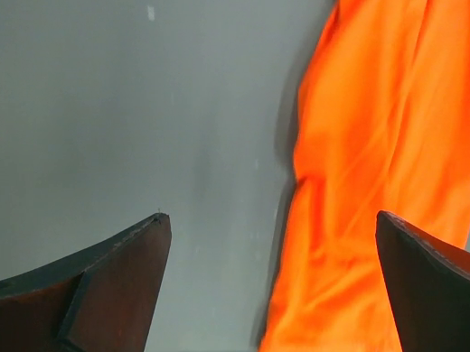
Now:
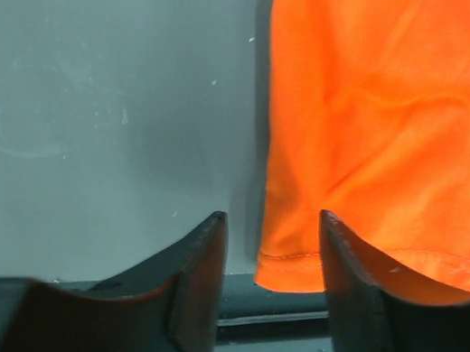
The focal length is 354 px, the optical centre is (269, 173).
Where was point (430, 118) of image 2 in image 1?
[362, 266]
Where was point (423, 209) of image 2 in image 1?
[356, 316]
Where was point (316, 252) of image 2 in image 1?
[295, 341]
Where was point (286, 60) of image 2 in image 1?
[294, 231]
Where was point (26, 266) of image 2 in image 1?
hidden
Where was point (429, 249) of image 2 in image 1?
[359, 340]
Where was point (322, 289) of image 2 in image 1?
out of view
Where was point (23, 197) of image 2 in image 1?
hidden
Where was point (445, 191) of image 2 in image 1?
[368, 306]
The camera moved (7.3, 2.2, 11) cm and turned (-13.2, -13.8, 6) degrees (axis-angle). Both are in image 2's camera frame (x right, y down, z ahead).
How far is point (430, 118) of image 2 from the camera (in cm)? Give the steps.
Match in image 1: (362, 266)
Lens distortion: small
Without the rotation = (362, 266) rotated by (13.2, 13.8, -6) degrees = (463, 172)
Parallax in y = 172 - 118 = 54 px
Pixels from centre = 172 - 173 = -1 px
Depth = (focal length * move down - pixels from centre * move ahead) / parallax = (354 * 2.2 - (-1) * 11) / 54 = (778.8 - (-11)) / 54 = 789.8 / 54 = 14.6 cm
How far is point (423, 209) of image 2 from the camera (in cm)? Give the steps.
Match in image 1: (356, 316)
Lens distortion: small
Without the rotation = (356, 316) rotated by (13.2, 13.8, -6) degrees = (457, 222)
Parallax in x = 457 - 423 = 34 px
Pixels from centre = 457 - 269 = 188 px
Depth = (focal length * move right - pixels from centre * move ahead) / parallax = (354 * 7.3 - 188 * 11) / 34 = (2584.2 - 2068) / 34 = 516.2 / 34 = 15.2 cm
